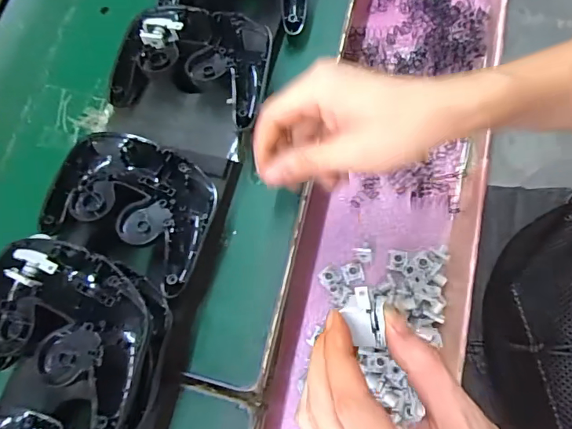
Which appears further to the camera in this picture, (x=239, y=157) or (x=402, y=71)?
(x=402, y=71)

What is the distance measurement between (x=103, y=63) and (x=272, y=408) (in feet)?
1.284

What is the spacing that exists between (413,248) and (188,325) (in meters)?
0.233

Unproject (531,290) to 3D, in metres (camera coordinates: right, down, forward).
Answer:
(0.218, 0.068, 0.399)

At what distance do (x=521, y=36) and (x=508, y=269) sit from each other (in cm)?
94.6

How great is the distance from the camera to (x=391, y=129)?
285 mm

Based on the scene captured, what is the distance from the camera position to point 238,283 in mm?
375

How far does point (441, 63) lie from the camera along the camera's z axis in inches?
19.61

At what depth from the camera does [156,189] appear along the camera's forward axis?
37.7cm

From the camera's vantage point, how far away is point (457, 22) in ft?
1.639

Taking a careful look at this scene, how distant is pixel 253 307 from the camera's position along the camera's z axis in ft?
1.212

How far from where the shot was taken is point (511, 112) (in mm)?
303

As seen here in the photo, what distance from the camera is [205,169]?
1.229 feet

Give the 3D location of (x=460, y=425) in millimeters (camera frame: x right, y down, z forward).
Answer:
(85, 102, 218)

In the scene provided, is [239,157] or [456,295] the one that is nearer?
[239,157]

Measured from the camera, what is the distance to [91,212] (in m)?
0.342

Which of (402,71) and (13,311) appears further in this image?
(402,71)

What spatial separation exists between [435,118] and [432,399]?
0.550 ft

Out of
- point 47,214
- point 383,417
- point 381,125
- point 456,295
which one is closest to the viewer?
point 383,417

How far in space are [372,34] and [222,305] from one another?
0.357 meters

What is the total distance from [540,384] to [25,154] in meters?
0.518

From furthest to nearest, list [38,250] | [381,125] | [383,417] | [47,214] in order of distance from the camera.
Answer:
[47,214] > [38,250] > [381,125] > [383,417]

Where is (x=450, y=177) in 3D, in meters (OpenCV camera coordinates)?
(0.168, -0.038, 0.457)
